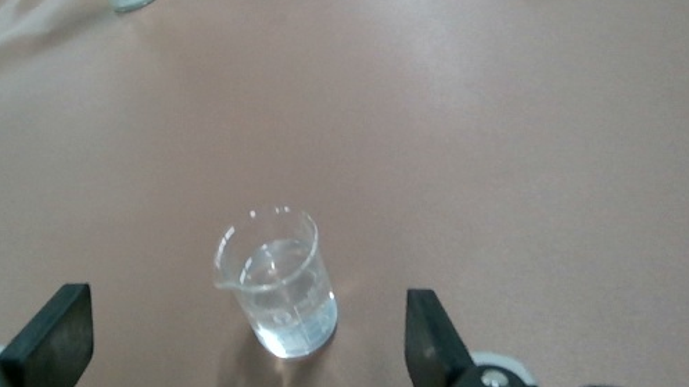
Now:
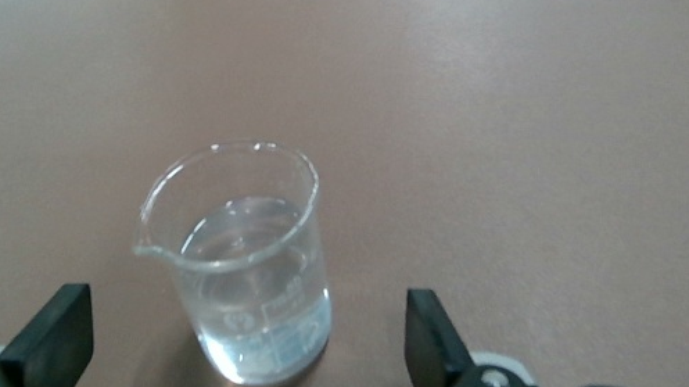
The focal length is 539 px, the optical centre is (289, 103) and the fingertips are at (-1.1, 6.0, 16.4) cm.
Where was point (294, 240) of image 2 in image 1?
[309, 266]
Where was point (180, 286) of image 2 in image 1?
[242, 301]
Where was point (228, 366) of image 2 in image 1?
[277, 347]
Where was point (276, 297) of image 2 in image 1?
[301, 301]
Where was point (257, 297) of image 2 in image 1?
[288, 302]
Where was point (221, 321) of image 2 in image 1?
[271, 319]
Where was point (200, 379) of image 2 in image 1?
[259, 358]
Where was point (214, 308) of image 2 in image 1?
[264, 312]
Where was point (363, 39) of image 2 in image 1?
[338, 98]
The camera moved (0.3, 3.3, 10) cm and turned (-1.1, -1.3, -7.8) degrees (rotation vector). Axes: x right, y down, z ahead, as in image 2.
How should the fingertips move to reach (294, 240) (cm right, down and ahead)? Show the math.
Match in image 1: (309, 266)
Lens distortion: small
Corrected for the turn = (309, 266) rotated by (1.1, 1.3, 7.8) degrees = (300, 257)
Disparity in y = 257 - 240 = 17 px
Pixels from centre = 257 - 103 = 154 px
Depth = (focal length * move down - pixels from centre * move ahead) / disparity = (539 * 3.3 - 154 * 10) / 17 = (1778.7 - 1540) / 17 = 238.7 / 17 = 14.0 cm
Right of the camera = (x - centre x) * depth / focal length = (294 - 289) * 14.0 / 539 = 0.1 cm
Down from the camera = (y - centre y) * depth / focal length = (240 - 103) * 14.0 / 539 = 3.6 cm
Offset = (right, down, depth) - fingertips = (0.1, 3.6, 14.0) - (-1.1, 6.0, 16.4) = (1.2, -2.4, -2.4) cm
Would closing now pinch that exact spot? no
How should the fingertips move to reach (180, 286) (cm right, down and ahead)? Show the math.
Match in image 1: (242, 301)
Lens distortion: small
Corrected for the turn = (242, 301) rotated by (1.1, 1.3, 7.8) degrees = (229, 282)
Disparity in x = 229 - 180 = 49 px
Pixels from centre = 229 - 289 = -60 px
Depth = (focal length * move right - pixels from centre * move ahead) / disparity = (539 * 0.3 - (-60) * 10) / 49 = (161.7 - (-600)) / 49 = 761.7 / 49 = 15.5 cm
Right of the camera = (x - centre x) * depth / focal length = (180 - 289) * 15.5 / 539 = -3.1 cm
Down from the camera = (y - centre y) * depth / focal length = (286 - 103) * 15.5 / 539 = 5.3 cm
Offset = (right, down, depth) - fingertips = (-3.1, 5.3, 15.5) - (-1.1, 6.0, 16.4) = (-2.0, -0.7, -0.9) cm
Would closing now pinch that exact spot? maybe
